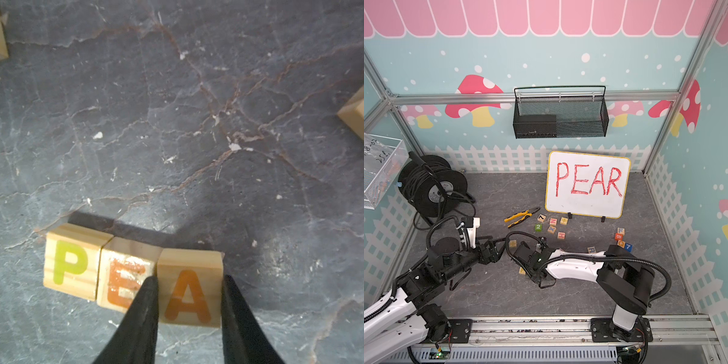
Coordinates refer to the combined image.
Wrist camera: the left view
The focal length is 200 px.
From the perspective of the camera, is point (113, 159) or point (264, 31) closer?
point (264, 31)

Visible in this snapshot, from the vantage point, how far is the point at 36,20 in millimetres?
109

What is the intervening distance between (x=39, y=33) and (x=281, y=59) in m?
0.125

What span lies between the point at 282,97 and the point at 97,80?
94 mm

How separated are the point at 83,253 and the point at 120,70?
0.293 feet

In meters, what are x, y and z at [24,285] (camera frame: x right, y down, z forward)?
(-0.099, 0.060, 0.134)

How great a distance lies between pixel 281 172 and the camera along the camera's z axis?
9.9 centimetres

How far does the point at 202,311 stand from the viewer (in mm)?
92

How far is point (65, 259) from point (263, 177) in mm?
108

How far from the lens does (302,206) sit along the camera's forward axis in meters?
0.099

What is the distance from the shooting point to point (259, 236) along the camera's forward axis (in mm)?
105

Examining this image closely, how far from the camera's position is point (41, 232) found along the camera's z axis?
12.7cm

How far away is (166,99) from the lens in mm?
103

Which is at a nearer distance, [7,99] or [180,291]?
[180,291]

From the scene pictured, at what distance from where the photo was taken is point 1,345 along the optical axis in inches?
5.67

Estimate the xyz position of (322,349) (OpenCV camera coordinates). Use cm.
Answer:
(7.5, 8.3, 10.8)

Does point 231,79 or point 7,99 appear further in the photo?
point 7,99
